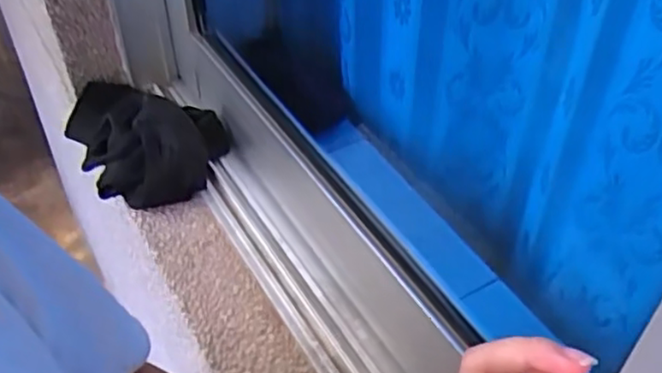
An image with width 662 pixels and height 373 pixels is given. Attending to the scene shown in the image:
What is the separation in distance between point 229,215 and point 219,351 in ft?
0.404

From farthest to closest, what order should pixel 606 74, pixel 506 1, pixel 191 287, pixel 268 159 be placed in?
pixel 268 159 → pixel 191 287 → pixel 506 1 → pixel 606 74

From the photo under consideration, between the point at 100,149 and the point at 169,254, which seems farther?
the point at 100,149

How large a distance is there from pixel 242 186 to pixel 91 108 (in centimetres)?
17.9

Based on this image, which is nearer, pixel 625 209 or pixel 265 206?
pixel 625 209

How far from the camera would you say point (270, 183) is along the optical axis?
0.601m

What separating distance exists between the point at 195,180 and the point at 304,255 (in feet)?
0.398

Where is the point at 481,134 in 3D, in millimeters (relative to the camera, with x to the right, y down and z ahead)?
(128, -44, 579)

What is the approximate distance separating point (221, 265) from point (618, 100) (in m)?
0.318

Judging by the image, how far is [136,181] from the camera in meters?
0.582

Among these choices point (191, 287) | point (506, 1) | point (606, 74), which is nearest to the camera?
point (606, 74)

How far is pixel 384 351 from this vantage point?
48.8cm

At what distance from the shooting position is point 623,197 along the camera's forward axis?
44.4 centimetres

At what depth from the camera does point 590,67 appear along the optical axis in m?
0.436

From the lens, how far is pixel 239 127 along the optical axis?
2.002 feet

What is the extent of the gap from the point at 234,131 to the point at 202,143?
3.6 cm

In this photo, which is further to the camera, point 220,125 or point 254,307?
point 220,125

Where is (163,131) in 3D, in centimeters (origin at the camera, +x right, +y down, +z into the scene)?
(-14.5, -4.8, 59.4)

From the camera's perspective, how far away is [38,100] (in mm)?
911

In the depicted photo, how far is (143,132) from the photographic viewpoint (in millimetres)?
588

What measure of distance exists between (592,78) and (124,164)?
380 mm

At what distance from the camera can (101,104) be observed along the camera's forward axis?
0.650m

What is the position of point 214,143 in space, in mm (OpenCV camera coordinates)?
(-106, -39, 618)
